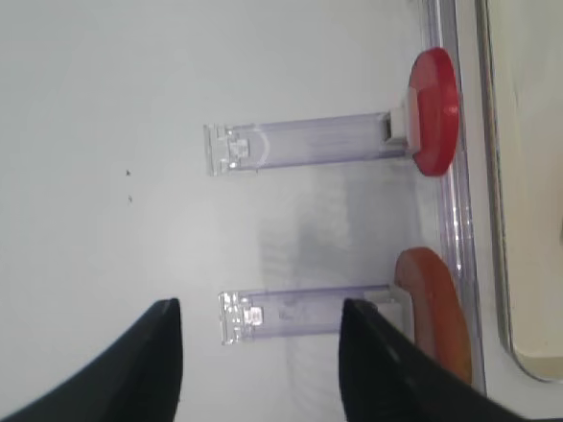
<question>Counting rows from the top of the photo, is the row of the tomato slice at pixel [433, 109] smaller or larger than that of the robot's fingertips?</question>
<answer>Smaller.</answer>
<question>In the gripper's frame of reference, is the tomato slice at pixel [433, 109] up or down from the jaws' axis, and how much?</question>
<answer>2.3 centimeters up.</answer>
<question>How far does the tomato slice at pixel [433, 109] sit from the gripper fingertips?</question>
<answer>21.0 centimeters.</answer>
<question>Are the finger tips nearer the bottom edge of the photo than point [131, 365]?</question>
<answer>No.</answer>
